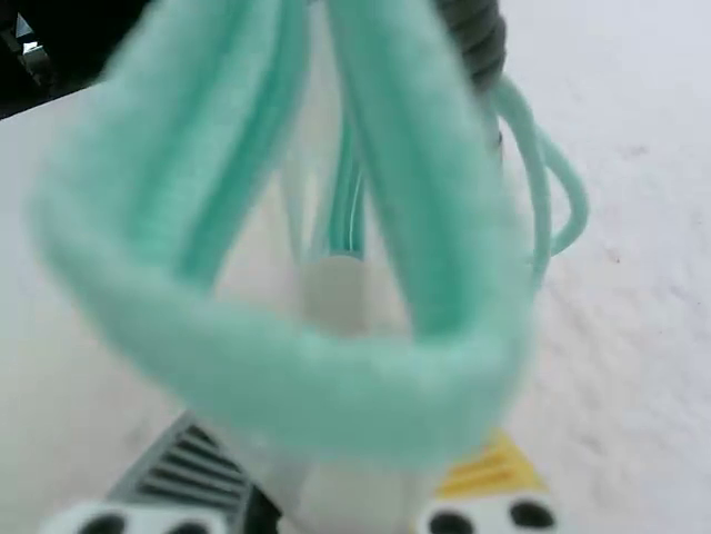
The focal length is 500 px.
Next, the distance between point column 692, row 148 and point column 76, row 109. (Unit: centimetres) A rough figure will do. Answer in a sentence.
Point column 76, row 109 lies at a distance from point column 692, row 148 of about 42 centimetres.
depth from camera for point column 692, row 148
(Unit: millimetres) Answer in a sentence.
Looking through the camera, point column 692, row 148 is about 291 millimetres away.
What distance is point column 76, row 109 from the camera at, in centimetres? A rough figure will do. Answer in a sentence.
In camera coordinates, point column 76, row 109 has a depth of 38 centimetres.
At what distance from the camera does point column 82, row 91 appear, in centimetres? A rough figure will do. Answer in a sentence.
Point column 82, row 91 has a depth from the camera of 39 centimetres.
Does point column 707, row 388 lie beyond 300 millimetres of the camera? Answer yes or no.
no
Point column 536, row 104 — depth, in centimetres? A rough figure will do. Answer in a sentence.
Point column 536, row 104 has a depth from the camera of 33 centimetres.
